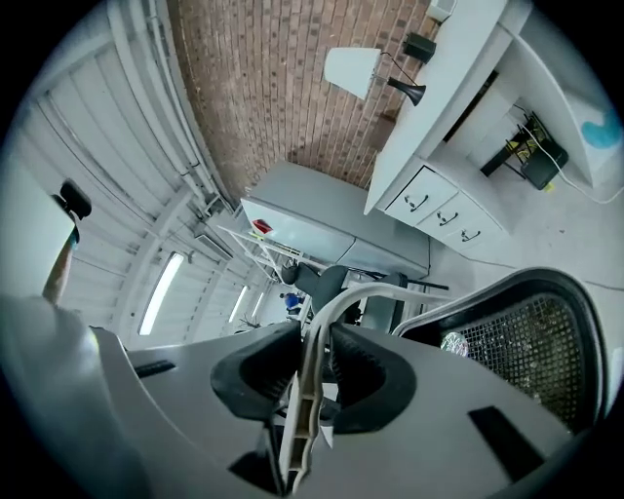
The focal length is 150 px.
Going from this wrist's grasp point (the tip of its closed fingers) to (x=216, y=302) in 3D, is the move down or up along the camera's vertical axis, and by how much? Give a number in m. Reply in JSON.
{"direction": "down", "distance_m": 1.378}

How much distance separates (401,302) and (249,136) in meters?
1.746

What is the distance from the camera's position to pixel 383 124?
63.8 centimetres

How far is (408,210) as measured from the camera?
1.982 feet

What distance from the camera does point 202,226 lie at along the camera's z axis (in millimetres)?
2031

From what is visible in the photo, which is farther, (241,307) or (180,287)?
(241,307)

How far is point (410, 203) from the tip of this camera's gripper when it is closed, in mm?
675

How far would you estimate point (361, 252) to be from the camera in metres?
1.035

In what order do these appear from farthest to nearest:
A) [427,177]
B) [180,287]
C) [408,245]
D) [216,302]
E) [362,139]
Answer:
[216,302] > [180,287] > [408,245] > [362,139] > [427,177]

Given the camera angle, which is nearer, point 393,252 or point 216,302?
point 393,252

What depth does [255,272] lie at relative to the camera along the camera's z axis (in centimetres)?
455.0

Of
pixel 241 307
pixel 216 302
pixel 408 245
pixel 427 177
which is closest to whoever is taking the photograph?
pixel 427 177

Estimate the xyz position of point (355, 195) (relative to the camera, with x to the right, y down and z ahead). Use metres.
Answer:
(0.330, -0.448, 1.118)

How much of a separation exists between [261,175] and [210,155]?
0.789 m

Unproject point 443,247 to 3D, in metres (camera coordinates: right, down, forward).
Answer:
(0.986, -0.033, 0.920)

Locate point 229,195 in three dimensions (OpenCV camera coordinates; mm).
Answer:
(-1395, -927, 2166)

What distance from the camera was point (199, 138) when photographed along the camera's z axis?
1183 mm

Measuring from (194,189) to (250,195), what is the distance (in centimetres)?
113.9

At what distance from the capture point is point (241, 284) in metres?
4.402

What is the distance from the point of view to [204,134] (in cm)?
115.7

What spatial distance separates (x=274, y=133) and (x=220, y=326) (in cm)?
508.6

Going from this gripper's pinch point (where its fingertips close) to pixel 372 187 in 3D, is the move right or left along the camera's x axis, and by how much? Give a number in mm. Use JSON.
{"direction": "right", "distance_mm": 323}

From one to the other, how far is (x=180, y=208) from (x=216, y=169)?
71.0cm

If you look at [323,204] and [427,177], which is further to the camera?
[323,204]

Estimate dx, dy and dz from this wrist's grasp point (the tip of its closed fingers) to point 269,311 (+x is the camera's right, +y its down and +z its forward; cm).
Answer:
(-131.8, 173.9, 403.0)

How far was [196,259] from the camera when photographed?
2384 millimetres

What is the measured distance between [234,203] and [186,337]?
10.390 ft
